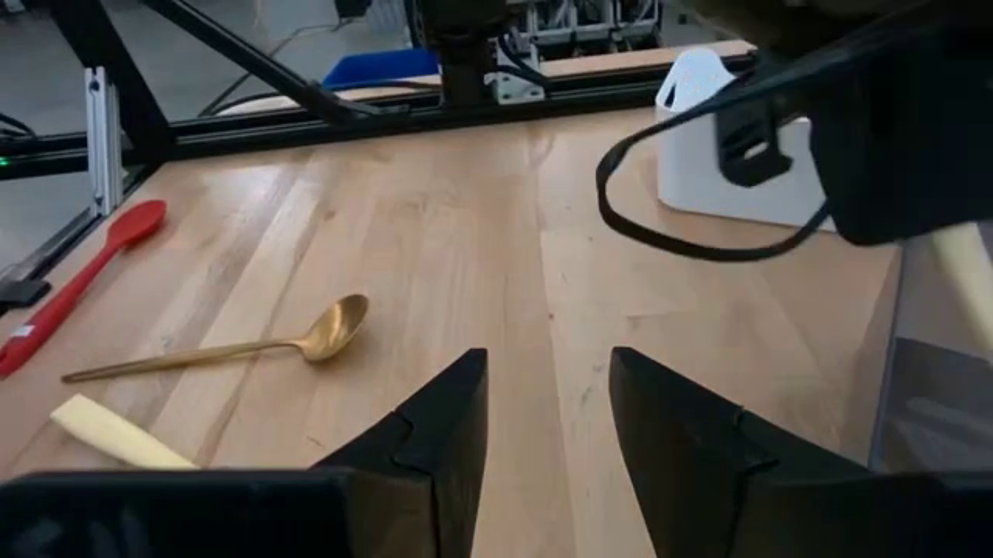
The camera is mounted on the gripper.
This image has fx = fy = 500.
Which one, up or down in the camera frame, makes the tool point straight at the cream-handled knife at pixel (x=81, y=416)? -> down
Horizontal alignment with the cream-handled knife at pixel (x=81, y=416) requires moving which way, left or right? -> left
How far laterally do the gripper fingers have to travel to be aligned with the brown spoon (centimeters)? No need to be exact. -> 11 cm to the left
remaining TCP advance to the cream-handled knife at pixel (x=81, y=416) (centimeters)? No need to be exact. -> 14 cm
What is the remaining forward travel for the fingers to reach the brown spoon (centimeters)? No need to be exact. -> 18 cm
